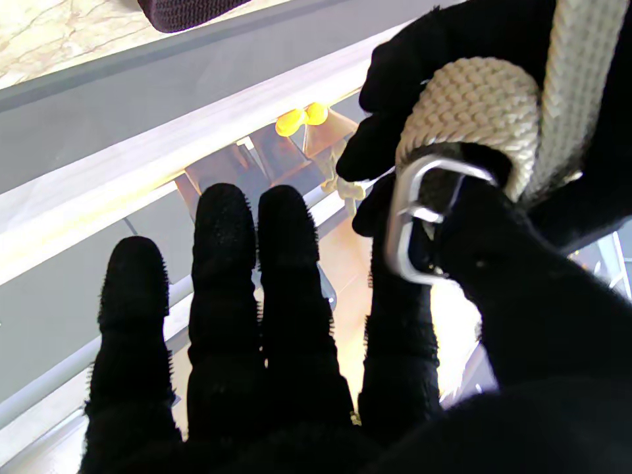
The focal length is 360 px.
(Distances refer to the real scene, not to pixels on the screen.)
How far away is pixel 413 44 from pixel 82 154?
0.346 m

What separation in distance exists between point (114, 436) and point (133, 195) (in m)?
0.328

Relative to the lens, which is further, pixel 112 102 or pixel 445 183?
pixel 112 102

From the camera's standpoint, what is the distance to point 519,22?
129 mm

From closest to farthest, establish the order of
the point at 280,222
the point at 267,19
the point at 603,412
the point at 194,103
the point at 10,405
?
the point at 603,412, the point at 280,222, the point at 10,405, the point at 194,103, the point at 267,19

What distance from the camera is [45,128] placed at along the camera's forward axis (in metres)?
0.331

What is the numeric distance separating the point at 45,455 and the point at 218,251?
0.356m

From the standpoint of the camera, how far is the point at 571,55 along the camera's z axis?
4.13 inches

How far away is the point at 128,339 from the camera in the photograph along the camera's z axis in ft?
0.335

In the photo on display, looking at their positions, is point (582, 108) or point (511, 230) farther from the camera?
point (582, 108)

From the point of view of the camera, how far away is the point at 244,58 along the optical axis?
18.31 inches

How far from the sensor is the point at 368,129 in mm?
133

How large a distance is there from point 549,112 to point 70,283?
0.381 metres

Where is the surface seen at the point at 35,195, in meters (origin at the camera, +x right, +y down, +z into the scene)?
(-0.263, -0.039, 0.319)

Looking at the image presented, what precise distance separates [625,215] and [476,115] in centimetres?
6.3

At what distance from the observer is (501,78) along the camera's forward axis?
0.112 metres

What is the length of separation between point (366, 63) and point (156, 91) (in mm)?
341

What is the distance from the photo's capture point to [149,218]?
37.2 centimetres

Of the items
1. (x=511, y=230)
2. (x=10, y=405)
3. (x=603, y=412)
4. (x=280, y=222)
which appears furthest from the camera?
(x=10, y=405)

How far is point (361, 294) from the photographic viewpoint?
20.44 inches

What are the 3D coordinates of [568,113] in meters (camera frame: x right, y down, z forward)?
(0.077, -0.038, 0.115)

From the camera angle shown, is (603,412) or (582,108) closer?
(603,412)

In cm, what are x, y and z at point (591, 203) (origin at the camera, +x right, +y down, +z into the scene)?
(9.3, -1.2, 12.6)
